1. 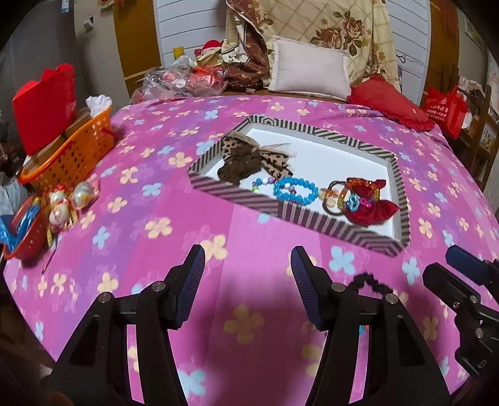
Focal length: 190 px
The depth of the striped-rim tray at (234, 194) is 26.1 cm.
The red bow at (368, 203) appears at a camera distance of 23.3 cm.
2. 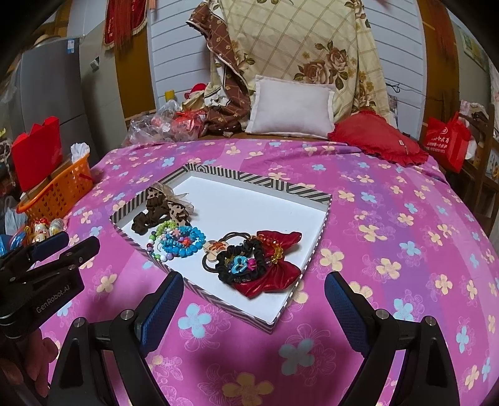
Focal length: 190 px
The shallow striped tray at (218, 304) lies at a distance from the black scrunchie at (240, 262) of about 5.9 cm.
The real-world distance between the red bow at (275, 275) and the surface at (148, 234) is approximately 22.4 cm.
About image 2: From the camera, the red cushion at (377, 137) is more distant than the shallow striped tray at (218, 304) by 35.5 cm.
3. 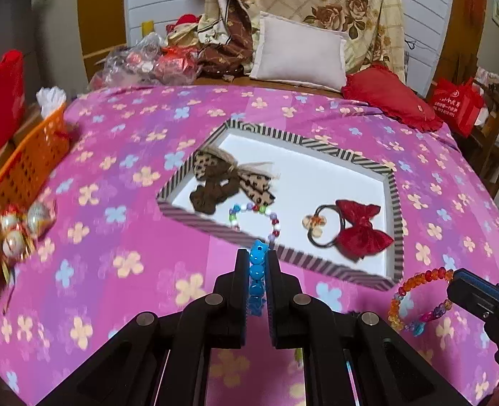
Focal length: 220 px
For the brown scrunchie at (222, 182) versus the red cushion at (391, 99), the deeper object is the red cushion.
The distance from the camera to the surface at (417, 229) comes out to 30.2 cm.
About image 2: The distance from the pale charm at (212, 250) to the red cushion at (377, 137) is 67.9 cm.
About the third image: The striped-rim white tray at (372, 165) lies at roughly 35.7 cm from the camera.
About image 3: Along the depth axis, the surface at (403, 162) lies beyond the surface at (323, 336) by 37.3 cm.
